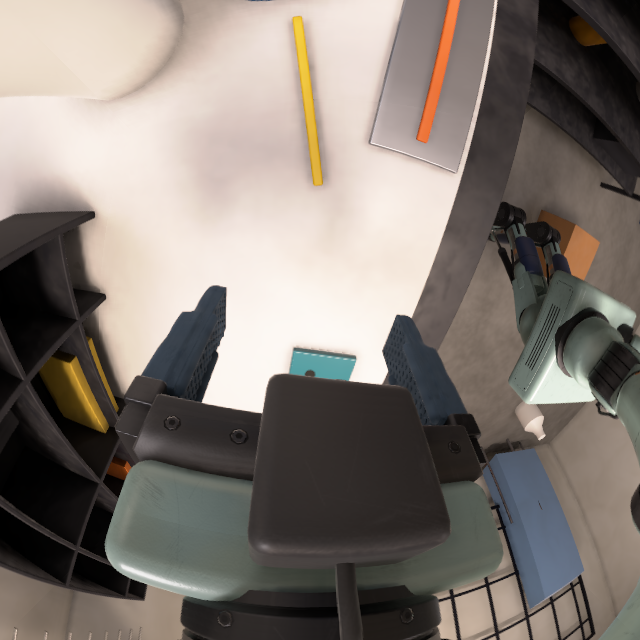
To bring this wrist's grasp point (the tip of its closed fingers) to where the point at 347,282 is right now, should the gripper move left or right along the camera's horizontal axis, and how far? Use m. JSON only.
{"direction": "right", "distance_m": 0.031}

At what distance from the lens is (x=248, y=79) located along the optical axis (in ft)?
0.516

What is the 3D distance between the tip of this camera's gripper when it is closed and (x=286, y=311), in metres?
0.119

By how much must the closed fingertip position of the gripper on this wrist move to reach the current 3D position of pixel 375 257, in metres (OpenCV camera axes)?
(0.055, -0.057, 0.086)

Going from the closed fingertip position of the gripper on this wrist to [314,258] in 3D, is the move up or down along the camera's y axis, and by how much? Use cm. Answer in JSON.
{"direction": "up", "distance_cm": 5.5}

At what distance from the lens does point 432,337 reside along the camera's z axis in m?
0.395

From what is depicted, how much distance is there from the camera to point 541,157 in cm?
89.9

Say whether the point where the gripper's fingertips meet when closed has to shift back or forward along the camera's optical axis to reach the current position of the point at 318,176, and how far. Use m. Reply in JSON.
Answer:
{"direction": "forward", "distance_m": 0.040}

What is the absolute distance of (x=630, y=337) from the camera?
384mm

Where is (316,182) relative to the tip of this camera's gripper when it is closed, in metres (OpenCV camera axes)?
(0.003, -0.107, 0.043)

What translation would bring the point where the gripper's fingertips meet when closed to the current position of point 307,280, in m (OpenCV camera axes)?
(-0.006, -0.037, 0.098)

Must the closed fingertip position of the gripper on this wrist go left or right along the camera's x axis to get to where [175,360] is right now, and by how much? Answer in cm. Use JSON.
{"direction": "left", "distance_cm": 4.6}

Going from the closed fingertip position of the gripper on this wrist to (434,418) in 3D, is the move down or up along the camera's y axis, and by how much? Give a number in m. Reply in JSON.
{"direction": "down", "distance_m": 0.037}

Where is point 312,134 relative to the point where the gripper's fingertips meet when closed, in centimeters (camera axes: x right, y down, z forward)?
(0.0, -14.0, 2.1)

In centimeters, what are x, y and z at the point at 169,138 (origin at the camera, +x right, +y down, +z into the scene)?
(-12.6, -15.3, 17.8)

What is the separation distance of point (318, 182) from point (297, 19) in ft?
0.468

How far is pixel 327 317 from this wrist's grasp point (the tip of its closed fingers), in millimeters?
121

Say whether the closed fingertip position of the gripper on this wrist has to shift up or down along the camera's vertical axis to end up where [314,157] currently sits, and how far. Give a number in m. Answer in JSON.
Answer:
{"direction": "up", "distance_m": 0.124}
